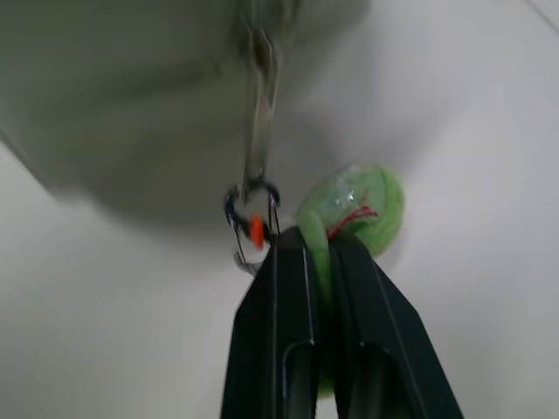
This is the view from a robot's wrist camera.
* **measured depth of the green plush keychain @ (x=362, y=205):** 98 mm
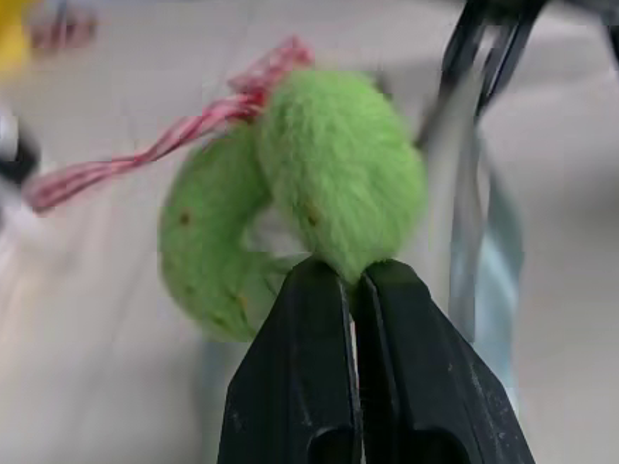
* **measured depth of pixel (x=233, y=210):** 117 mm
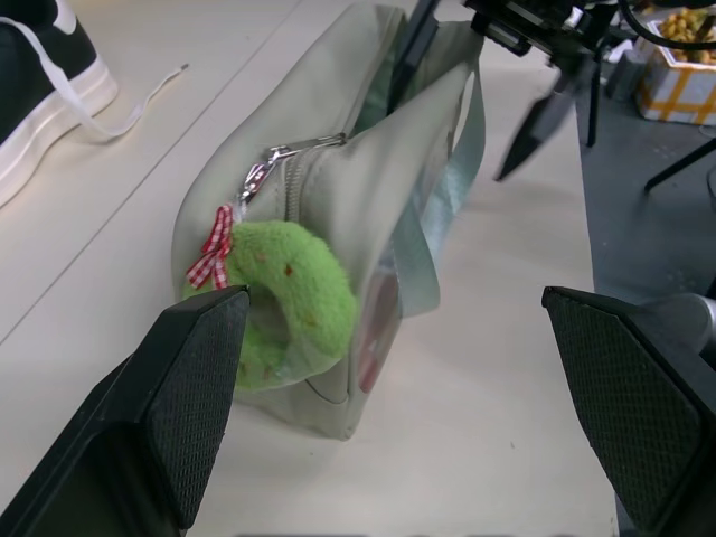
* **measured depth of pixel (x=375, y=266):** 143 mm
